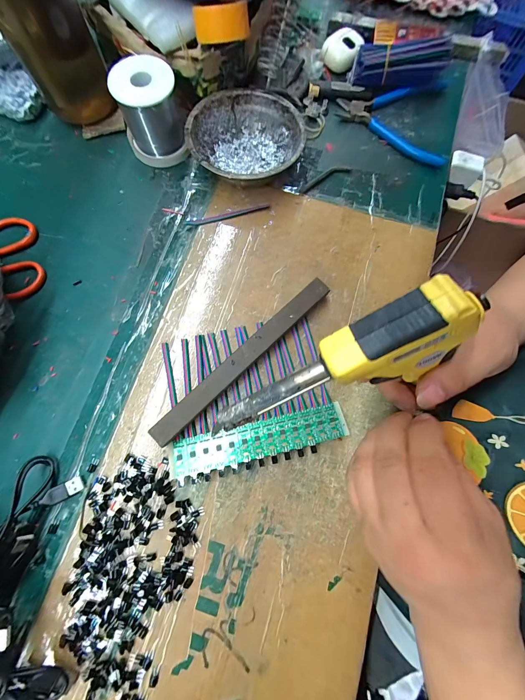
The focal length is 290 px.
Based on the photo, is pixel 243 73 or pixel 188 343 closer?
pixel 188 343

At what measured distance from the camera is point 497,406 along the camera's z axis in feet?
0.660

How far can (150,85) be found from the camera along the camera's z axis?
11.51 inches

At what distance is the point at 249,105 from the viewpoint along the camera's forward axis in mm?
337

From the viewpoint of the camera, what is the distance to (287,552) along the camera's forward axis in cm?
24.5

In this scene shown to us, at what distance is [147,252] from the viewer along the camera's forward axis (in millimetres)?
317

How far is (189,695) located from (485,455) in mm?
292

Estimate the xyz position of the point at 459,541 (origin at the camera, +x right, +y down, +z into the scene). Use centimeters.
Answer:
(9.6, 9.3, 13.9)

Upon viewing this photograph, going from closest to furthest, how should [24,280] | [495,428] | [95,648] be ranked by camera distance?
[495,428] → [95,648] → [24,280]

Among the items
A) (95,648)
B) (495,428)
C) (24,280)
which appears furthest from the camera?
(24,280)

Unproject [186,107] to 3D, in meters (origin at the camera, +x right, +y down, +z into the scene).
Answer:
(-0.094, -0.301, 0.354)

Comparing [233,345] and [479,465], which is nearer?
[479,465]

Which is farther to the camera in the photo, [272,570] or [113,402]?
[113,402]

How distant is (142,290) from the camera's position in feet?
1.004

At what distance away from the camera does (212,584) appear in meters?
0.240

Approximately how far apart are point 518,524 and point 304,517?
0.491 ft

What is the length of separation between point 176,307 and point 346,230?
0.684ft

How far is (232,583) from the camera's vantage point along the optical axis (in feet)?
0.787

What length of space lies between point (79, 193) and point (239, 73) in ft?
0.761

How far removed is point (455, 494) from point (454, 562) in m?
0.031

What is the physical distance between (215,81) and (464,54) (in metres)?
0.361

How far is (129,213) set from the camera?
1.085 ft

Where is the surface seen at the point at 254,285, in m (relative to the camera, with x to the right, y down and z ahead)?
(-0.009, -0.068, 0.305)
